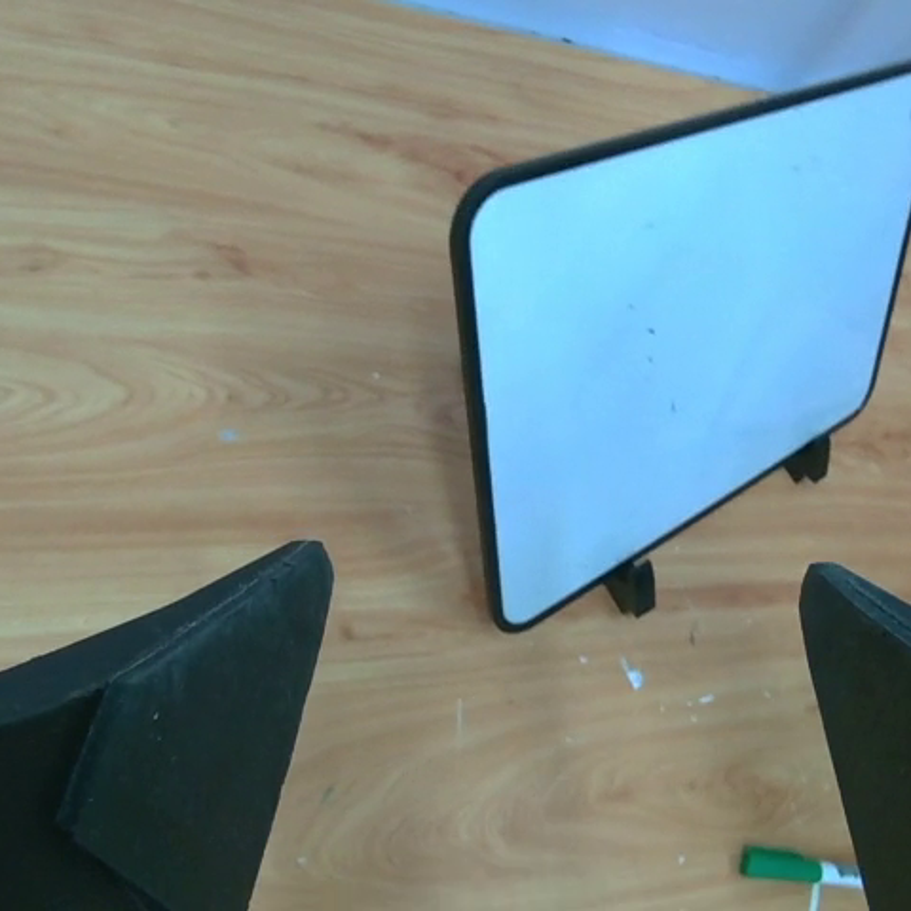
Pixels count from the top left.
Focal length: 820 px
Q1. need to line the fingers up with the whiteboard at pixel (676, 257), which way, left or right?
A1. Right

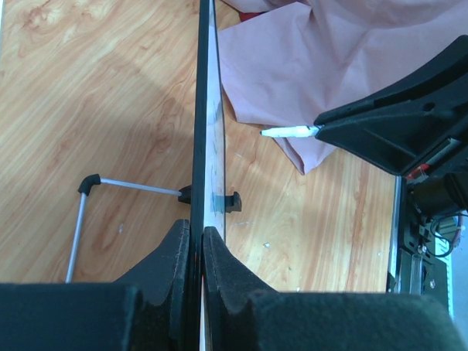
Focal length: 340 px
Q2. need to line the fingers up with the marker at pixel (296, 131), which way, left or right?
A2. Right

